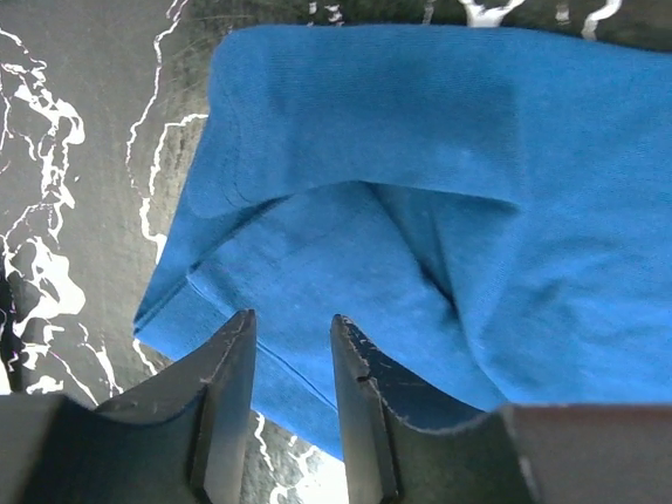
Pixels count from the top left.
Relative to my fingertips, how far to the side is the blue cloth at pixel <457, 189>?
49 millimetres to the right, roughly.
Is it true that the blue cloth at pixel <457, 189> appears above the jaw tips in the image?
Yes.
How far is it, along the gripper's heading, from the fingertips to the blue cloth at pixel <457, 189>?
Something like 25 millimetres.
